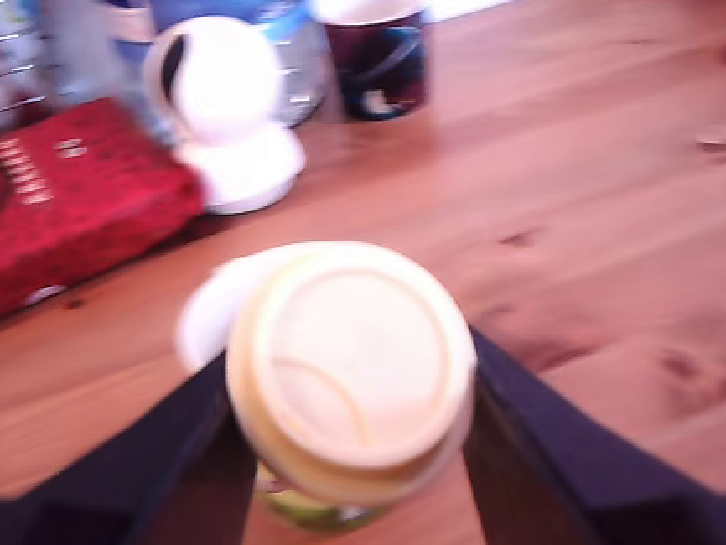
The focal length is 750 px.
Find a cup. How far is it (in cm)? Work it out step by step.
Location: (374, 31)
Edges: (336, 67), (426, 41)
Apparent size = √((426 - 336)² + (67 - 41)²) = 94 px
Physical size ≈ 6.8 cm
Depth = focal length · physical size / apparent size = 750 · 6.8 / 94 = 54.3 cm
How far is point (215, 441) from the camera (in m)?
0.10
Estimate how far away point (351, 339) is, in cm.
10.6
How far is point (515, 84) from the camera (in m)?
0.58
